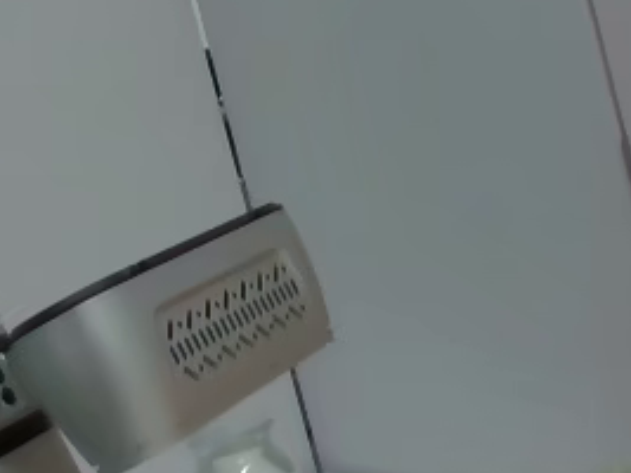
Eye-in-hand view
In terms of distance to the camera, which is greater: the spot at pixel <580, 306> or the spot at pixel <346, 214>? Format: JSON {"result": "spot at pixel <346, 214>"}
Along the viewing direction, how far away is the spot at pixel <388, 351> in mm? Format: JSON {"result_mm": 970}
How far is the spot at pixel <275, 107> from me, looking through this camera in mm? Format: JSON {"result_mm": 1007}
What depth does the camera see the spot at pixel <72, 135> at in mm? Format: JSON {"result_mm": 1006}
